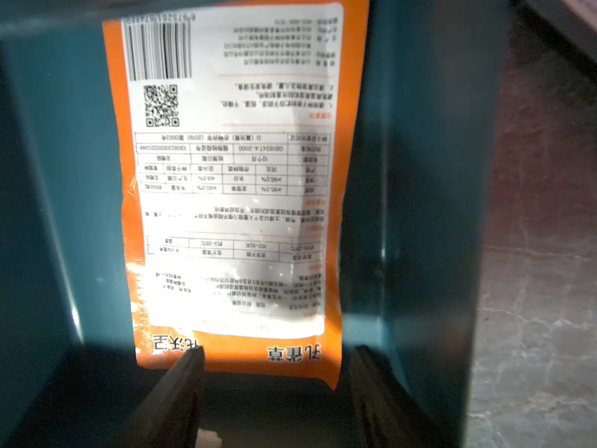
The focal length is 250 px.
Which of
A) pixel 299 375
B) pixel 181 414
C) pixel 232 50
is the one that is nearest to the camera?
pixel 181 414

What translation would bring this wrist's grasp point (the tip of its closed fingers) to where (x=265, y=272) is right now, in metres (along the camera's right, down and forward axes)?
(-0.008, -0.027, 0.028)

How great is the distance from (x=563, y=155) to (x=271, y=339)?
0.509ft

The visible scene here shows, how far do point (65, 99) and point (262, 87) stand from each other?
0.314 feet

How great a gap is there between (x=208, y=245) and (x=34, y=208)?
92 mm

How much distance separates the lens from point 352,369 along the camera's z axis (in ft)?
0.315

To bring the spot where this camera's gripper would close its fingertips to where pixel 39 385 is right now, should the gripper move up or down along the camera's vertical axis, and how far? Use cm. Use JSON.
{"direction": "down", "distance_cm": 3.2}

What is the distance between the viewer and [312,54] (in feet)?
0.330

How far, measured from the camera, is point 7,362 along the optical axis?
0.107 meters

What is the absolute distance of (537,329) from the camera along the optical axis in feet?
0.447

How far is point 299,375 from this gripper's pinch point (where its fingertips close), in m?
0.053

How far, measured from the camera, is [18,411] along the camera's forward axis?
0.113 m

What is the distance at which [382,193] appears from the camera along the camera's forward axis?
0.404ft

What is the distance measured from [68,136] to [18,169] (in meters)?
0.027

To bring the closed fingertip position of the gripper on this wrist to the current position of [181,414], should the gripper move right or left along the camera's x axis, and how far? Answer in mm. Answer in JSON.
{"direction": "left", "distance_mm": 25}

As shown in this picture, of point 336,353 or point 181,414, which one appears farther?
point 336,353

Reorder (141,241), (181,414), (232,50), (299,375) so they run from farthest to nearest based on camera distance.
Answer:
(299,375), (141,241), (232,50), (181,414)

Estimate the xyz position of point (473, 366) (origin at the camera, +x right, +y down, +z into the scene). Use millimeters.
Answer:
(90, 69, 142)

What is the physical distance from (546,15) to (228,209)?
141mm

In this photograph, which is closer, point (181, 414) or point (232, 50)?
point (181, 414)

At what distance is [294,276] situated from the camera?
0.412 feet

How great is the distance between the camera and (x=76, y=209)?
0.120 meters

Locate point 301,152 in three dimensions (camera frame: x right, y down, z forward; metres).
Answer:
(0.001, -0.029, 0.109)

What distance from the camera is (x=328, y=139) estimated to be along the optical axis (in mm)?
110

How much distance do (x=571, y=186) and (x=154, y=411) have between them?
0.179 m

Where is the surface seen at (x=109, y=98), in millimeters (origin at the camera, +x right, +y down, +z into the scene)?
(-88, -54, 107)

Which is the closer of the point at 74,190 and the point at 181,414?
the point at 181,414
